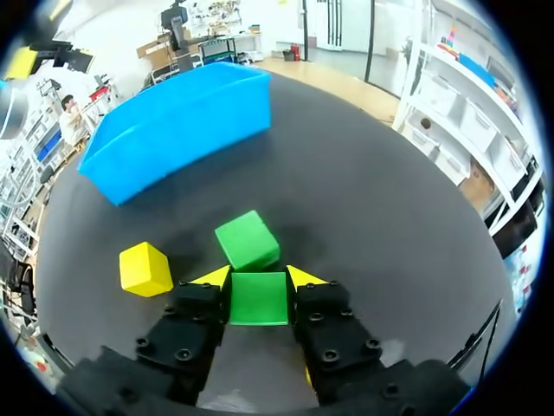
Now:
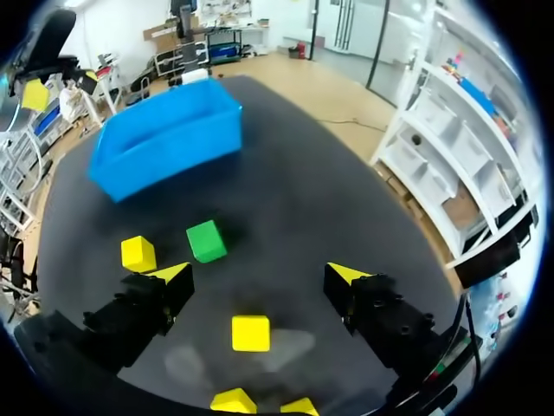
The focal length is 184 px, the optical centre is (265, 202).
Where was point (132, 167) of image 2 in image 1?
[134, 157]
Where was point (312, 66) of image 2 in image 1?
[309, 66]
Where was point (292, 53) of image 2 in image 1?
[287, 56]
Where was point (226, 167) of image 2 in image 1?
[254, 149]
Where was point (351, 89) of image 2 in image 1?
[351, 84]
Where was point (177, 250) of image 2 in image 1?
[204, 257]
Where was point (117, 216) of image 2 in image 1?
[118, 223]
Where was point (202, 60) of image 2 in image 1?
hidden
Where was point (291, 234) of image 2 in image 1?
[355, 218]
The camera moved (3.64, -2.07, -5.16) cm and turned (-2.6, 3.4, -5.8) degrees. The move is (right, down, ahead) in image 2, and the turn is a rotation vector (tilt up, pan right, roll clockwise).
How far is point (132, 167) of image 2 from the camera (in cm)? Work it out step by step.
Same point in image 1: (134, 157)
Lens distortion: too large to triangulate
Depth ≈ 18.6 cm
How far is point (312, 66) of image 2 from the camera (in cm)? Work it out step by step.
Same point in image 1: (309, 66)
Lens distortion: too large to triangulate
Depth ≈ 253.0 cm
